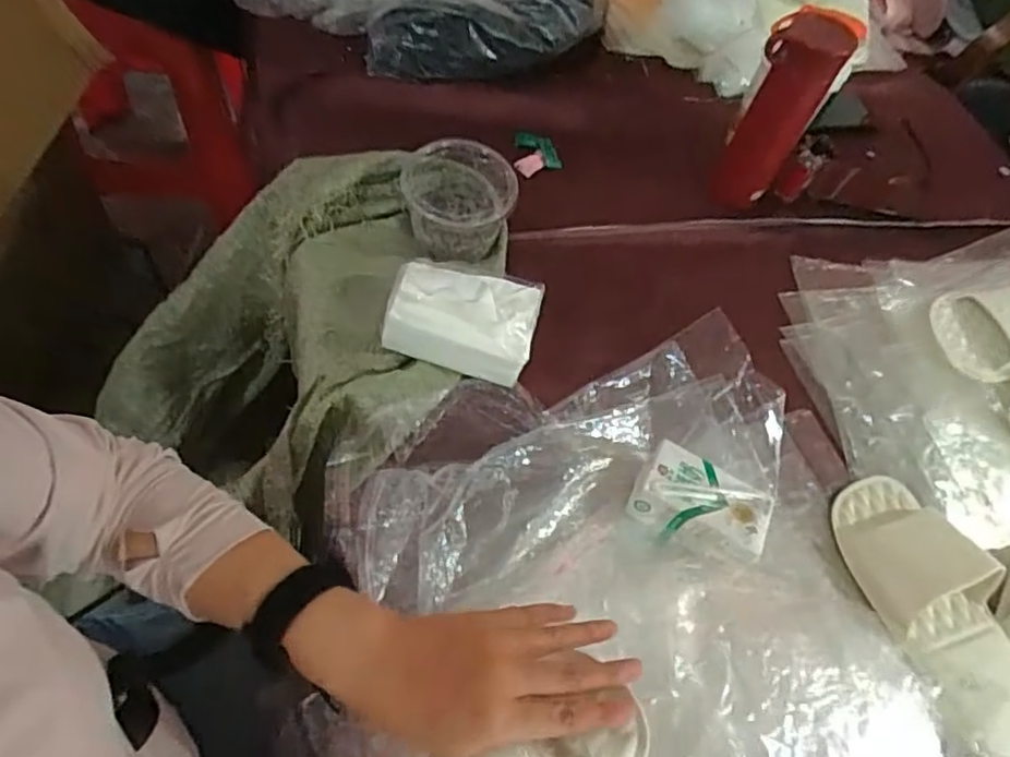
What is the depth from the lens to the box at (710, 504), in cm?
57.8
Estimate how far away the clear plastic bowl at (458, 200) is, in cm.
69.8
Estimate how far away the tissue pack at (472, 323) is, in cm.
62.5
